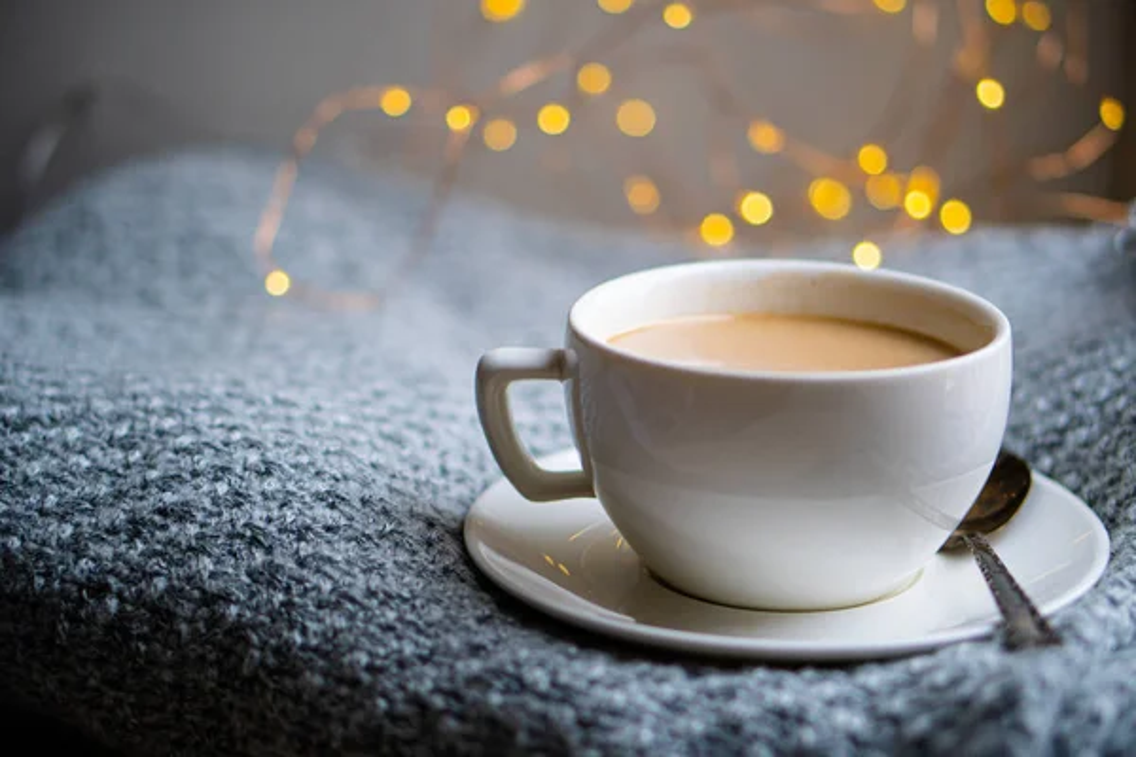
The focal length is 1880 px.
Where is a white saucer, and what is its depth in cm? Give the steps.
Pixel: (659, 616)
Edges: (478, 564), (1085, 587)
Apparent size = √((1085 - 478)² + (587 - 564)²) = 607 px
Actual size ≈ 14.2 cm
Depth = focal length × actual size / apparent size = 1880 × 14.2 / 607 = 44.0 cm
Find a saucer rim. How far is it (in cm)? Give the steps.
Pixel: (763, 642)
Edges: (474, 563), (1087, 591)
Apparent size = √((1087 - 474)² + (591 - 563)²) = 614 px
Actual size ≈ 13.3 cm
Depth = focal length × actual size / apparent size = 1880 × 13.3 / 614 = 40.7 cm
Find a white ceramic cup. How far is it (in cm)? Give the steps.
Pixel: (769, 434)
Edges: (481, 422), (1000, 441)
Apparent size = √((1000 - 481)² + (441 - 422)²) = 519 px
Actual size ≈ 11.6 cm
Depth = focal length × actual size / apparent size = 1880 × 11.6 / 519 = 42.0 cm
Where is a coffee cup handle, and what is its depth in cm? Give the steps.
Pixel: (506, 430)
Edges: (504, 347), (544, 500)
Apparent size = √((544 - 504)² + (500 - 347)²) = 158 px
Actual size ≈ 3.9 cm
Depth = focal length × actual size / apparent size = 1880 × 3.9 / 158 = 46.4 cm
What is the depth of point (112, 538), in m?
0.47
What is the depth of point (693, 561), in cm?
43.1
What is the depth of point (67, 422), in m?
0.52
